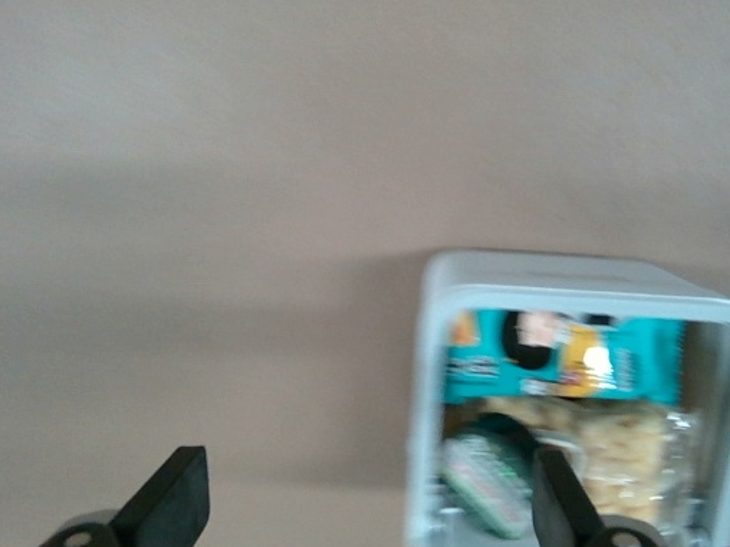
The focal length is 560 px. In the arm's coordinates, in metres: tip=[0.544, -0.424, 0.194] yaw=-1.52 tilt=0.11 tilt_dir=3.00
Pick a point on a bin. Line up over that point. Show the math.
Bin: at (437, 414)
Going straight down, the gripper lands at: (395, 313)
Error right in the image ≈ 0.022 m
Error up in the image ≈ -0.016 m
Image right, in the arm's axes = (cos(yaw), sin(yaw)) = (cos(-1.52), sin(-1.52)) = (0.051, -0.999)
Image up, in the arm's axes = (-sin(yaw), cos(yaw)) = (0.999, 0.051)
Move = error right · image right + error up · image up = 0.022 · (0.051, -0.999) + (-0.016) · (0.999, 0.051) = (-0.015, -0.023) m
New position = tip + move = (0.544, -0.424) + (-0.015, -0.023) = (0.529, -0.447) m
Distance to move = √((-0.015)² + (-0.023)²) = 0.027 m
Lined up already (within 0.02 m)? 0.027 ≥ 0.02, so no
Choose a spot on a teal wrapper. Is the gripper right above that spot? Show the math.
Teal wrapper: at (562, 356)
Going straight down, the gripper lands at: (395, 313)
Error right in the image ≈ 0.078 m
Error up in the image ≈ 0.008 m, after correcting for the viewing angle (in raw pixels, the point is below the landing spot)
Image right, in the arm's axes = (cos(yaw), sin(yaw)) = (cos(-1.52), sin(-1.52)) = (0.051, -0.999)
Image up, in the arm's axes = (-sin(yaw), cos(yaw)) = (0.999, 0.051)
Move = error right · image right + error up · image up = 0.078 · (0.051, -0.999) + 0.008 · (0.999, 0.051) = (0.012, -0.078) m
New position = tip + move = (0.544, -0.424) + (0.012, -0.078) = (0.556, -0.502) m
Distance to move = √(0.012² + (-0.078)²) = 0.079 m
Lined up (within 0.02 m)? 0.079 ≥ 0.02, so no
